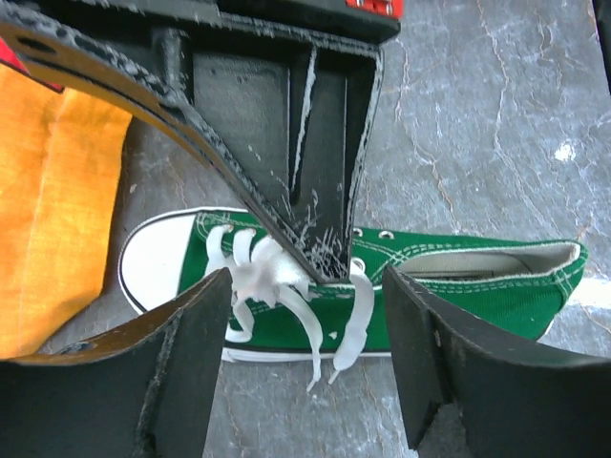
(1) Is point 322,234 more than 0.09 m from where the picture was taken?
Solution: yes
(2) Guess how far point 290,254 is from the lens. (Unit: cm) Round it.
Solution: 13 cm
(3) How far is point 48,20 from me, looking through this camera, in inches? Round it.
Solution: 3 in
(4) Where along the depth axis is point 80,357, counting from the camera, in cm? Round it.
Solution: 6 cm
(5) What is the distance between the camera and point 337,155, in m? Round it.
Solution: 0.13 m
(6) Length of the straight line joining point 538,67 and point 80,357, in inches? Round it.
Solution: 13 in
